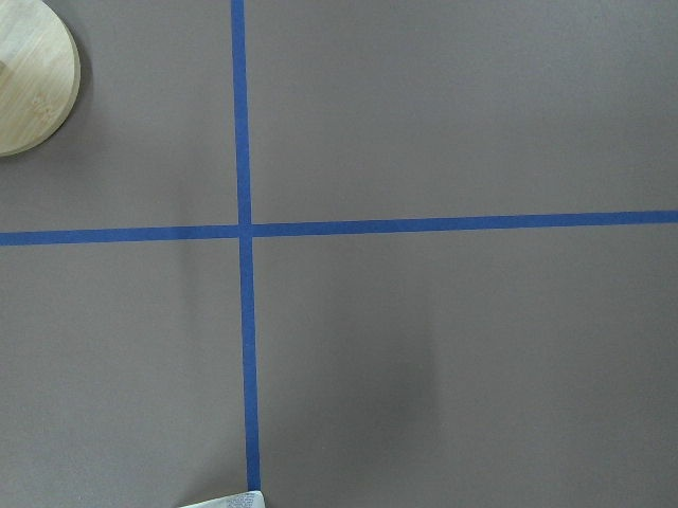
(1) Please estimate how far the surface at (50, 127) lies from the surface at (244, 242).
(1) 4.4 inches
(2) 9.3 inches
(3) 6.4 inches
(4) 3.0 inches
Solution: 3
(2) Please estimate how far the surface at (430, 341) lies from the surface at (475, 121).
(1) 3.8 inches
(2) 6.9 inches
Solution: 2
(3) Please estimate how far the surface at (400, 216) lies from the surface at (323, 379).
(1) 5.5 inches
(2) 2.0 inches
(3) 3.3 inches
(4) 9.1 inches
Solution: 1
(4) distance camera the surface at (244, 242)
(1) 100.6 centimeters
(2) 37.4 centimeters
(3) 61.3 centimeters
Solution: 2
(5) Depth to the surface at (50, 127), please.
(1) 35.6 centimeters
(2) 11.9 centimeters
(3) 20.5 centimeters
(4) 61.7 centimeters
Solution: 1
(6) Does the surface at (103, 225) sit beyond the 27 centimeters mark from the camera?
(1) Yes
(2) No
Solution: 1
